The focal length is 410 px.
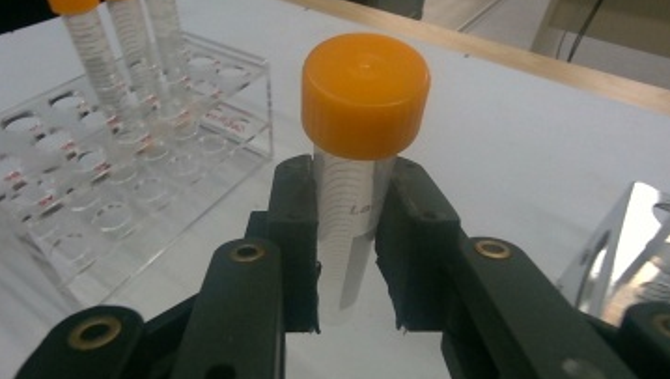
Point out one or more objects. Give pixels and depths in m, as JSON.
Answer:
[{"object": "upright orange-capped tube", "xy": [361, 148], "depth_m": 0.068}]

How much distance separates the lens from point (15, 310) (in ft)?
0.628

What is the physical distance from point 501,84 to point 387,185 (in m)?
0.339

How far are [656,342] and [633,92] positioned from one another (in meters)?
0.463

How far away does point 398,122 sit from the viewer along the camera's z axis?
0.065 meters

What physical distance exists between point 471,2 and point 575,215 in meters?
2.563

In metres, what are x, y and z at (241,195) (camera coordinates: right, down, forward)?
(-0.060, 0.004, 0.258)

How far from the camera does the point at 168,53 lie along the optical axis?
242 mm

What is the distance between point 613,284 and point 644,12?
4.763 ft

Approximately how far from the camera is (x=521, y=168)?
29.3 cm

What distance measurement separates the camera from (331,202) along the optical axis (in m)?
0.084

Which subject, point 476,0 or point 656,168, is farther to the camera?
point 476,0

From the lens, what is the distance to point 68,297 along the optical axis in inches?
6.73

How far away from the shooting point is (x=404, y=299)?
0.080 meters

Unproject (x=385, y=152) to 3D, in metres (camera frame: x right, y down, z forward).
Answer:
(0.009, -0.006, 0.070)

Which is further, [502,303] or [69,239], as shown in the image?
[69,239]

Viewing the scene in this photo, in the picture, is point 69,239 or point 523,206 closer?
point 69,239

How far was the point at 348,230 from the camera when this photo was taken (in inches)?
3.51
